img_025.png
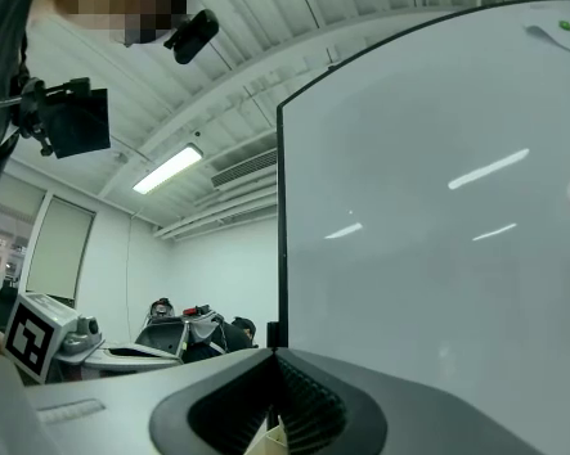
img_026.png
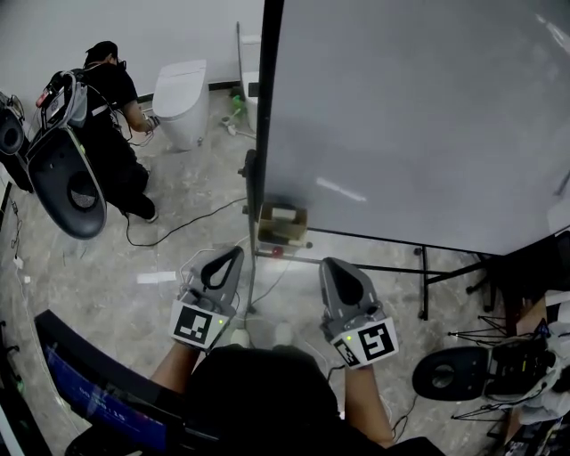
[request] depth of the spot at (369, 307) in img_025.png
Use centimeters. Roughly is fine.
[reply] 22 cm
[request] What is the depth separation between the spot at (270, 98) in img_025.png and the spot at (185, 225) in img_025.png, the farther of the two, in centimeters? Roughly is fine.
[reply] 137 cm
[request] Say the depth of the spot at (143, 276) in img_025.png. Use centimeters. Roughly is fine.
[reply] 280 cm
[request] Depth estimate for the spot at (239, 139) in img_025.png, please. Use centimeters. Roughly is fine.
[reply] 182 cm
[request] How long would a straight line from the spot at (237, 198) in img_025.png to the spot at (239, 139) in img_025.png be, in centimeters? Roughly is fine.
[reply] 70 cm
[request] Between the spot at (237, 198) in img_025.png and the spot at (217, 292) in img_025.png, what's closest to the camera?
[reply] the spot at (237, 198) in img_025.png
